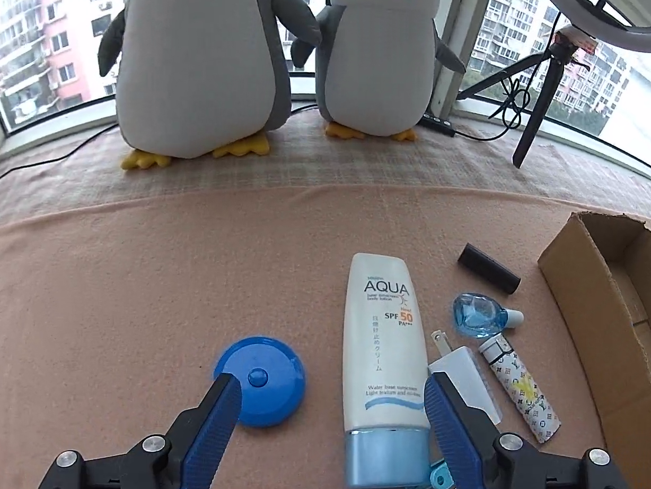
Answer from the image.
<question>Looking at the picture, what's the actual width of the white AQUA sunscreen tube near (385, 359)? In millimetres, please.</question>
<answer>45</answer>
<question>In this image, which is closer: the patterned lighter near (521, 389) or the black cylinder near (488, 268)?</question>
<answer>patterned lighter</answer>
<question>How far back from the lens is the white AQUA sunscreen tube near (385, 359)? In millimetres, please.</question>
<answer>161</answer>
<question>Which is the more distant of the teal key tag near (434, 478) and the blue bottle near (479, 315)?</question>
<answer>blue bottle</answer>
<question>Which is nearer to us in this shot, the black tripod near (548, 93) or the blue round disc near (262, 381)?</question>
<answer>blue round disc</answer>
